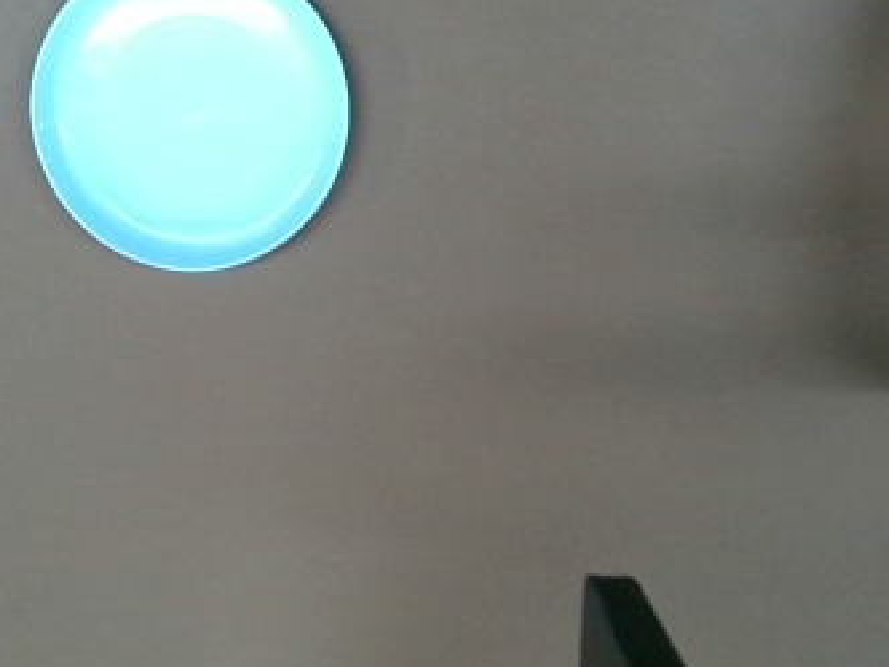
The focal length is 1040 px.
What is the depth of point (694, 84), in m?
0.592
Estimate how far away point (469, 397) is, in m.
0.630
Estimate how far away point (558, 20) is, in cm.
59.1
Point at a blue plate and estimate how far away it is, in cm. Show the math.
Pixel: (191, 111)
Edge pixels: (30, 109), (349, 109)
Span in the image = 349 - 30 = 319 px
Actual span ≈ 18.5 cm
Depth = focal length × actual span / span in the image = 1040 × 18.5 / 319 = 60.3 cm
